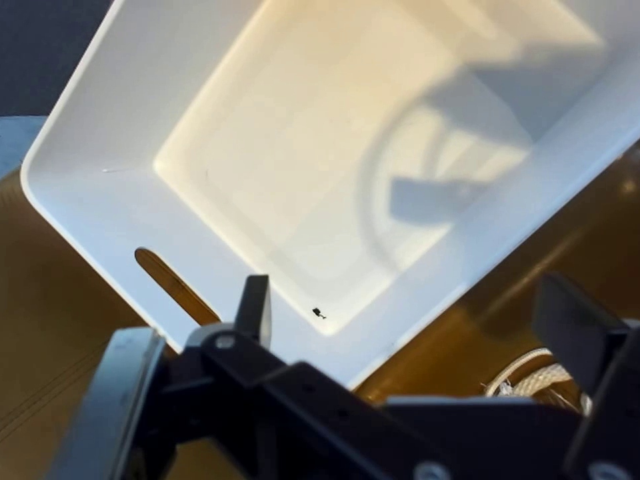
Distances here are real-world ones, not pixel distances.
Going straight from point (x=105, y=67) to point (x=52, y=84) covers 40.3 inches.
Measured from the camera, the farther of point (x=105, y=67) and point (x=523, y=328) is point (x=523, y=328).
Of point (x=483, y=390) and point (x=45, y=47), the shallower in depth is point (x=483, y=390).
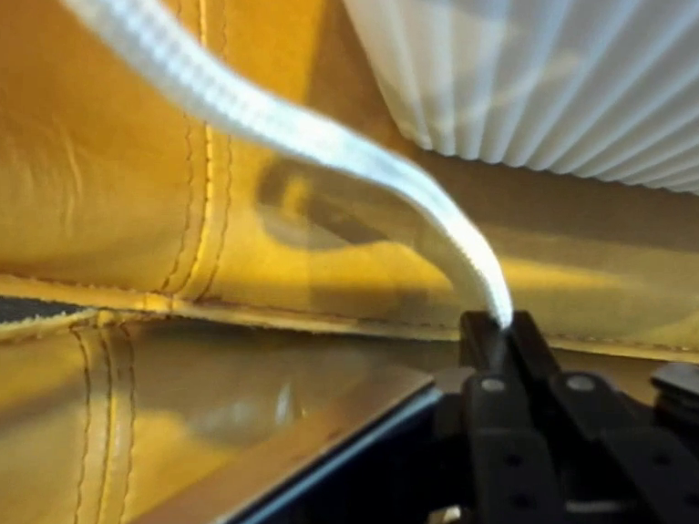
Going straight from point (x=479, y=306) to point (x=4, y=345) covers 4.7 inches.
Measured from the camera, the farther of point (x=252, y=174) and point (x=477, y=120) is point (x=252, y=174).
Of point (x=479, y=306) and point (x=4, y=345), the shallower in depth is point (x=4, y=345).
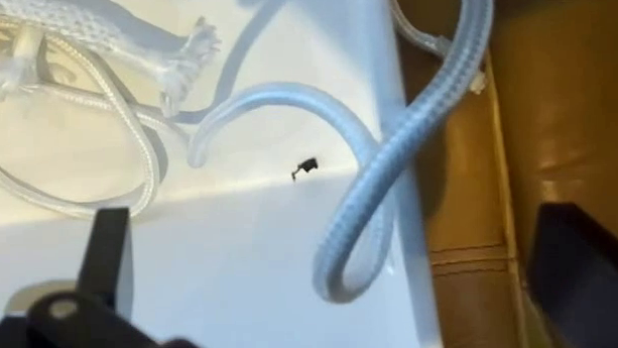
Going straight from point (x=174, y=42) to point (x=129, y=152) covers 2.4 inches.
